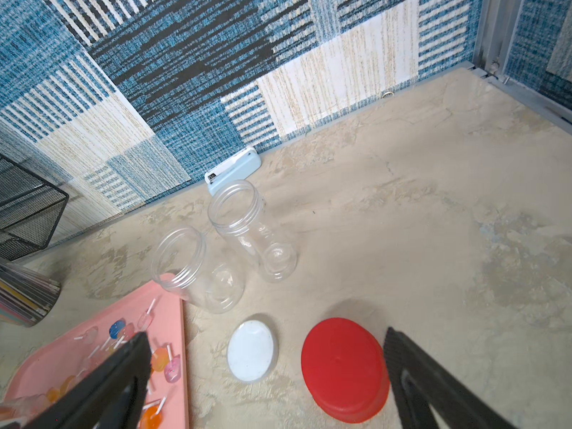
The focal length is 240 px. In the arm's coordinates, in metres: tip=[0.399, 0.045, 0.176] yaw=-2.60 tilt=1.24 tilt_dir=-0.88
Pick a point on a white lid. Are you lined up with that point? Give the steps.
White lid: at (250, 350)
Spot straight below the gripper: (339, 399)
Error right in the image ~ -0.088 m
Error up in the image ~ 0.044 m
Image right, in the arm's axes = (cos(yaw), sin(yaw)) = (cos(-2.60), sin(-2.60)) = (-0.857, -0.516)
Image up, in the arm's axes = (-sin(yaw), cos(yaw)) = (0.516, -0.857)
Move = error right * image right + error up * image up = -0.088 * (-0.857, -0.516) + 0.044 * (0.516, -0.857) = (0.098, 0.008) m
Target = tip + move = (0.399, 0.045) + (0.098, 0.008) = (0.497, 0.053) m
Distance to move = sqrt(0.098**2 + 0.008**2) = 0.098 m
Lined up (within 0.02 m)? 0.098 >= 0.02, so no
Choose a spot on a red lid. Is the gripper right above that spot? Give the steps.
Red lid: at (342, 367)
Spot straight below the gripper: (339, 399)
Error right in the image ~ 0.006 m
Error up in the image ~ 0.018 m
Image right, in the arm's axes = (cos(yaw), sin(yaw)) = (cos(-2.60), sin(-2.60)) = (-0.857, -0.516)
Image up, in the arm's axes = (-sin(yaw), cos(yaw)) = (0.516, -0.857)
Move = error right * image right + error up * image up = 0.006 * (-0.857, -0.516) + 0.018 * (0.516, -0.857) = (0.004, -0.019) m
Target = tip + move = (0.399, 0.045) + (0.004, -0.019) = (0.403, 0.026) m
Distance to move = sqrt(0.004**2 + (-0.019)**2) = 0.019 m
Lined up (within 0.02 m)? 0.019 < 0.02, so yes
